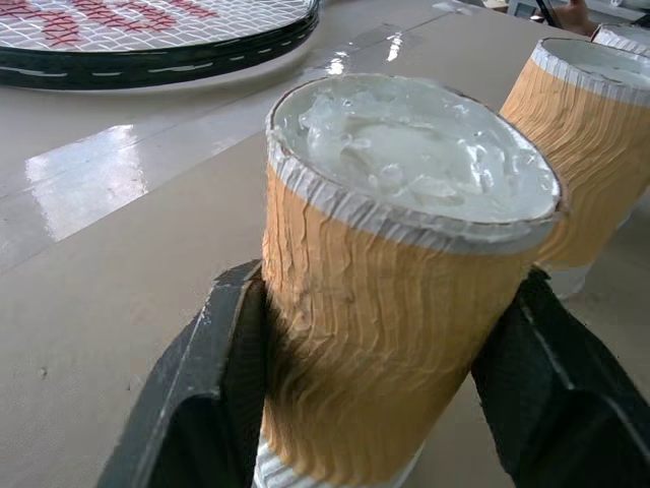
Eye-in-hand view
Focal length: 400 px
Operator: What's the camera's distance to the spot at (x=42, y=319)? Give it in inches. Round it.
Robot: 5 inches.
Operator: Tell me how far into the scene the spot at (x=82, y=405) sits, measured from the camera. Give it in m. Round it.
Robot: Looks like 0.11 meters.
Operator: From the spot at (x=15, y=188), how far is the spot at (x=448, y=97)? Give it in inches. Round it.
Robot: Around 7 inches, point to point.
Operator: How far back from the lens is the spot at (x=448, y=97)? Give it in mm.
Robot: Roughly 94 millimeters from the viewpoint.
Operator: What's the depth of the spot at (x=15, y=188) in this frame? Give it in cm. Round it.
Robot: Looks like 17 centimeters.
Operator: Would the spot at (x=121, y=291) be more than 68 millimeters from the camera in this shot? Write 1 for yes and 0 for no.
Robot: 1
